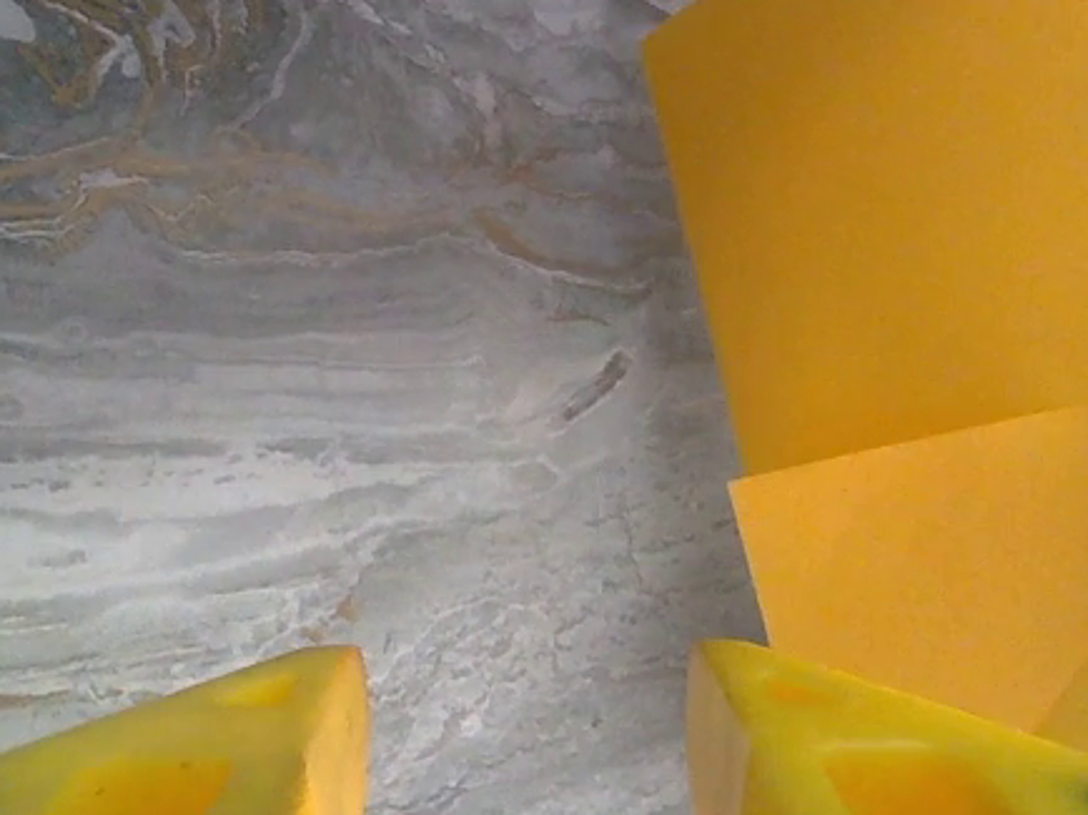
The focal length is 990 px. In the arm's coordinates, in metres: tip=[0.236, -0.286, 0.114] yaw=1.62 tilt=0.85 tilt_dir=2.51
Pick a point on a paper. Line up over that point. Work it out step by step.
Paper: at (948, 201)
Where the gripper would land: (194, 604)
Error right in the picture ≈ 0.108 m
Error up in the picture ≈ 0.072 m
Picture right, in the arm's axes = (cos(yaw), sin(yaw)) = (cos(1.62), sin(1.62)) = (-0.049, 0.999)
Picture up, in the arm's axes = (-sin(yaw), cos(yaw)) = (-0.999, -0.049)
Move = error right × picture right + error up × picture up = 0.108 × (-0.049, 0.999) + 0.072 × (-0.999, -0.049) = (-0.077, 0.104) m
New position = tip + move = (0.236, -0.286) + (-0.077, 0.104) = (0.159, -0.182) m
Distance to move = √((-0.077)² + 0.104²) = 0.129 m
Lined up already (within 0.02 m)? 0.129 ≥ 0.02, so no
